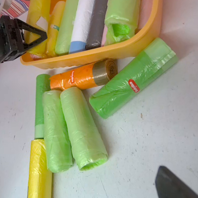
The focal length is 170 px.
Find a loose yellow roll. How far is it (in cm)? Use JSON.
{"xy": [38, 179], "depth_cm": 32.8}
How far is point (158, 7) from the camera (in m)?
0.252
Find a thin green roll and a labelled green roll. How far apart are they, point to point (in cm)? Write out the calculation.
Thin green roll: pixel (39, 106), depth ≈ 39.5 cm
Labelled green roll: pixel (133, 78), depth ≈ 26.7 cm
Offset across the image ≈ 18.4 cm
Depth offset = 39.5 - 26.7 = 12.8 cm
Total distance = √(offset across the image² + depth offset²) = √(18.4² + 12.8²) = 22.4 cm
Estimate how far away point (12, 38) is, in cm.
34.2
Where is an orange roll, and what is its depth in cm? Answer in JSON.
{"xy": [79, 77], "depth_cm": 34.0}
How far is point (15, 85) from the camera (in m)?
0.577
